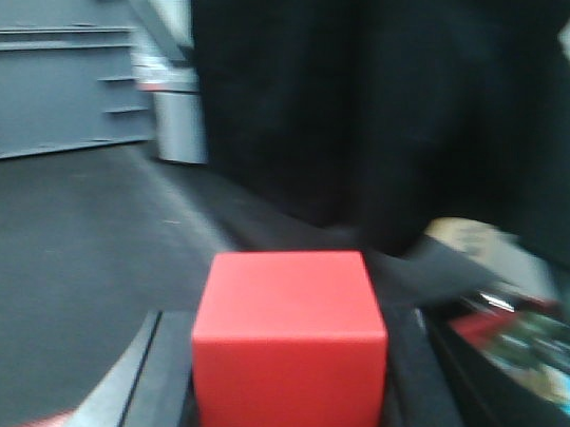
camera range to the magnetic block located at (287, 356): 84 millimeters
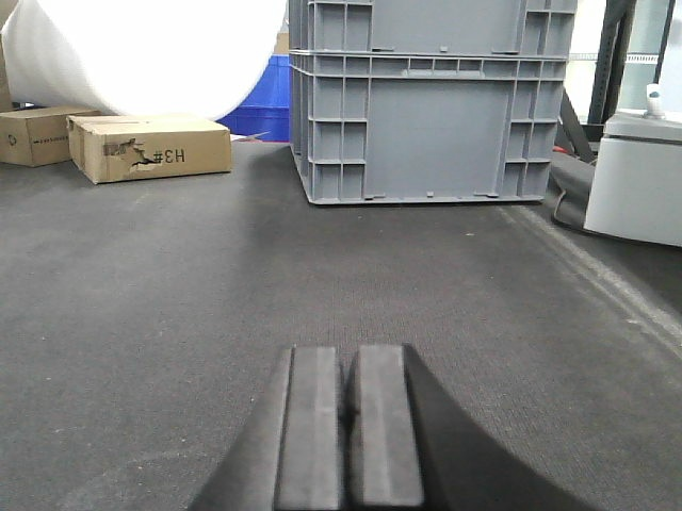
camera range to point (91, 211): 784 millimeters
